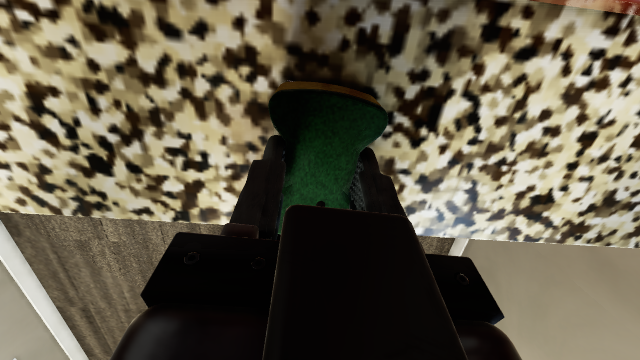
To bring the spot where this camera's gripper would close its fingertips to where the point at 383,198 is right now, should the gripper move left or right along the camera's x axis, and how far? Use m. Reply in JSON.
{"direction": "right", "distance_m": 0.030}

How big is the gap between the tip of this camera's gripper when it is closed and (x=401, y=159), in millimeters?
62

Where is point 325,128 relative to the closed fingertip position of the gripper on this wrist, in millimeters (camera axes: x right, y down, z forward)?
(3, -14, -29)

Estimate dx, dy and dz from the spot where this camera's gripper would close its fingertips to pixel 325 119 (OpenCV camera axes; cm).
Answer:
(0.3, -1.8, -3.2)

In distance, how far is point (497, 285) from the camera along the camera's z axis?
3.698ft

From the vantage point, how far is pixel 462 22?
136 mm

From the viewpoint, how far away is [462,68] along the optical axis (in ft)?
0.482

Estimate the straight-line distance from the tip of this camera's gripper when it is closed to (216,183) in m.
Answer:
0.081

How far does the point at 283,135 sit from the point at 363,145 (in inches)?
1.79

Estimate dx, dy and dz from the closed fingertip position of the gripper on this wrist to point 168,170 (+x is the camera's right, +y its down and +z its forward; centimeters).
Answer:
(-10.9, 0.7, 1.4)

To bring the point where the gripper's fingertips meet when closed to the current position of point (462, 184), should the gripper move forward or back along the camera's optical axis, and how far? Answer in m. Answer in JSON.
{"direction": "forward", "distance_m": 0.028}

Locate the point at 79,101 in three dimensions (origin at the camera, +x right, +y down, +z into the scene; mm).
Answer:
(-150, -49, 148)

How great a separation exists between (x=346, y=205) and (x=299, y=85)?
0.078 m

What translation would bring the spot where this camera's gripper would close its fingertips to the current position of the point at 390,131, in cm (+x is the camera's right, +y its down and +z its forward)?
(4.9, -2.0, 0.6)

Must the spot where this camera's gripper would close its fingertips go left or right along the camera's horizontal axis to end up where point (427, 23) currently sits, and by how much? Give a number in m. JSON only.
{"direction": "right", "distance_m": 0.061}

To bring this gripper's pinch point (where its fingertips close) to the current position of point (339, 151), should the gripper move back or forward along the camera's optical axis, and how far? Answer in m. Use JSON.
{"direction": "back", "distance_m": 0.023}

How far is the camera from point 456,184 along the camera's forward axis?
185 mm

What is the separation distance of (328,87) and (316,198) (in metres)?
0.065

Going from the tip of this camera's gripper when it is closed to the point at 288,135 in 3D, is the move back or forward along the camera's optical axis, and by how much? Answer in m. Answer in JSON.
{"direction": "back", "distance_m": 0.026}

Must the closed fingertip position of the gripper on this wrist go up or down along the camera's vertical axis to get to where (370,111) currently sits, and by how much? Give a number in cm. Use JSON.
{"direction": "up", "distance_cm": 2.2}
